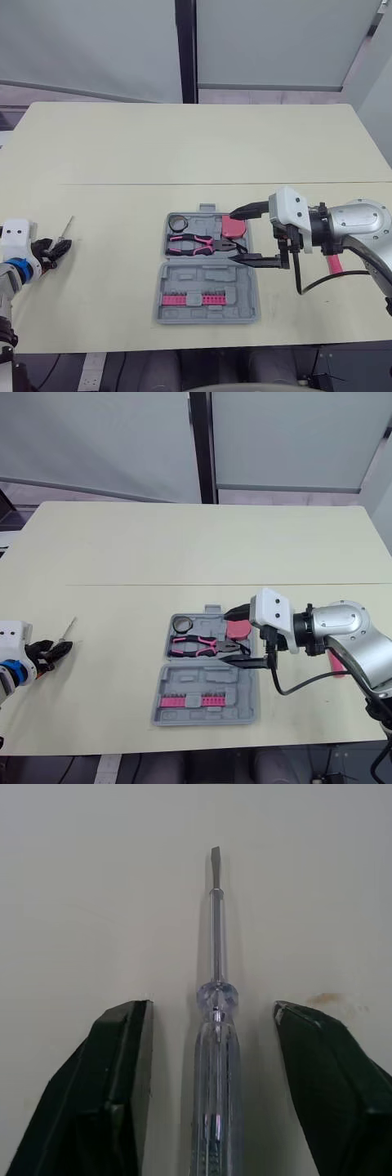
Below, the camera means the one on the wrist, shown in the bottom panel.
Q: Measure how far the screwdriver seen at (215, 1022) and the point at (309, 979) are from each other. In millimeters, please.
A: approximately 37 millimeters
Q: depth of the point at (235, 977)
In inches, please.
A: approximately 4.3 inches
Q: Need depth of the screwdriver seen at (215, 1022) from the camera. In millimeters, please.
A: approximately 100 millimeters
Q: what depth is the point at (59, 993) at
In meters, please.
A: approximately 0.104 meters
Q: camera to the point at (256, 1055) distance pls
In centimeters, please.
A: approximately 9.9 centimeters
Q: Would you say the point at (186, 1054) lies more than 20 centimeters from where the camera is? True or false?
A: false
